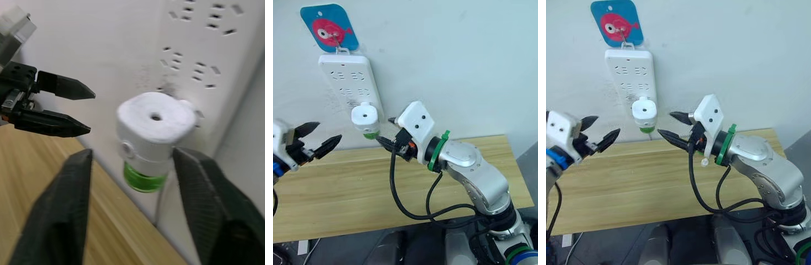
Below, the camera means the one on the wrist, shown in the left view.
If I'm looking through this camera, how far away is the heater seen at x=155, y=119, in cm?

The estimated depth of the heater seen at x=155, y=119 from the camera is 16.5 cm.

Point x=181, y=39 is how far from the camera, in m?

Point x=181, y=39 appears at a camera distance of 0.178 m.

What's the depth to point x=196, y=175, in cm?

The range from the camera to point x=196, y=175 is 7.8 cm.

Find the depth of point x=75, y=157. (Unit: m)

The camera is separated from point x=75, y=157 by 0.085 m.

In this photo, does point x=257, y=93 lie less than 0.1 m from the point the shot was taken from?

No.

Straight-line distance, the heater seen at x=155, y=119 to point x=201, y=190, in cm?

distance from the heater seen at x=155, y=119 to point x=201, y=190 is roughly 9.6 cm

